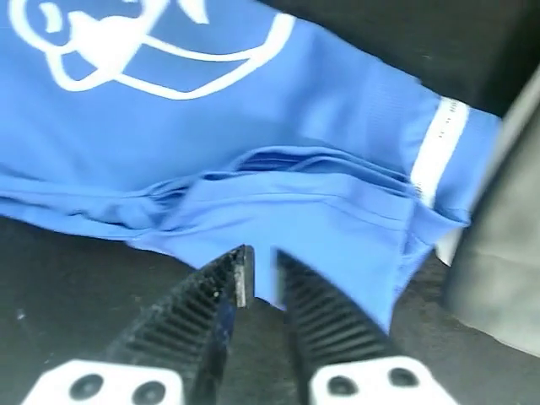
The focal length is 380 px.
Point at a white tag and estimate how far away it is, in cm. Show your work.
Pixel: (447, 126)
Opposite edges: (422, 145), (451, 156)
Size in pixels = sqrt((451 - 422)^2 + (156 - 145)^2) = 31 px
Actual size ≈ 1.6 cm
Depth = focal length * actual size / size in pixels = 380 * 1.6 / 31 = 19.6 cm
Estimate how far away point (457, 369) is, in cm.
24.0
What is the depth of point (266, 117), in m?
0.183
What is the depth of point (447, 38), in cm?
18.7
